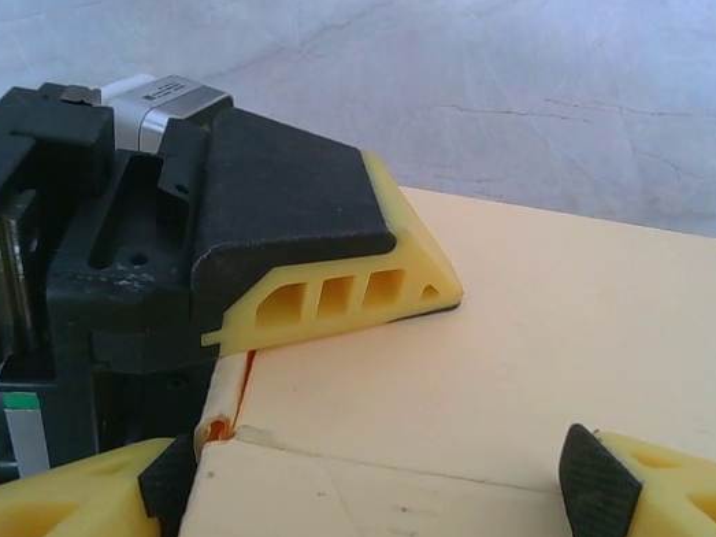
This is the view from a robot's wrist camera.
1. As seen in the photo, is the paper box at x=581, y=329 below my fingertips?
no
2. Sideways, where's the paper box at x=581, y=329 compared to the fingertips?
right: 4.9 centimeters
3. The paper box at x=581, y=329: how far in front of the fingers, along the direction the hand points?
4.0 centimeters
